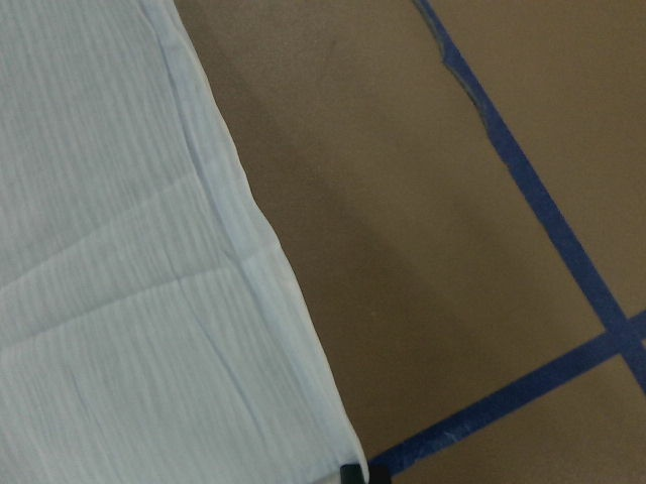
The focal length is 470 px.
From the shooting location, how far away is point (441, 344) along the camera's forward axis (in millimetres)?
200

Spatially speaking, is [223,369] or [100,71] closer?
[223,369]

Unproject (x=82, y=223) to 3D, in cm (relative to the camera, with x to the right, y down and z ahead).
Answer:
(-11.2, -0.8, 21.6)

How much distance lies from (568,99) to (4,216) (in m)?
0.27

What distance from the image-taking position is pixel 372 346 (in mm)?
201

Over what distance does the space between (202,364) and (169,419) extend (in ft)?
0.09

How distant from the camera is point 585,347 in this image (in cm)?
19.6

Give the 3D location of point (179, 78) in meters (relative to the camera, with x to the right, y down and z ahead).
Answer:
(-0.069, -0.077, 0.222)

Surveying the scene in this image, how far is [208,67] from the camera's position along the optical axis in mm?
226

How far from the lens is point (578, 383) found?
19.4 cm

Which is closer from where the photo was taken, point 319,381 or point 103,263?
point 319,381

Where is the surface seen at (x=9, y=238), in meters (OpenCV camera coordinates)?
(-0.147, -0.001, 0.217)

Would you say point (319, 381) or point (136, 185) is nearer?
point (319, 381)

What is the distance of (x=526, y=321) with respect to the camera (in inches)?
7.82

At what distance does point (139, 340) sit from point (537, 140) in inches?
7.80

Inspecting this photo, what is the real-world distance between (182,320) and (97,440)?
0.06m

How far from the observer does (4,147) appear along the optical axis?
225 millimetres

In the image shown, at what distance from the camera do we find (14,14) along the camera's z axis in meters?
0.23

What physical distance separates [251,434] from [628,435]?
0.507 feet

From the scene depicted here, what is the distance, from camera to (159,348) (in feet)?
0.67

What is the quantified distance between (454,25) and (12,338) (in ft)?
0.82
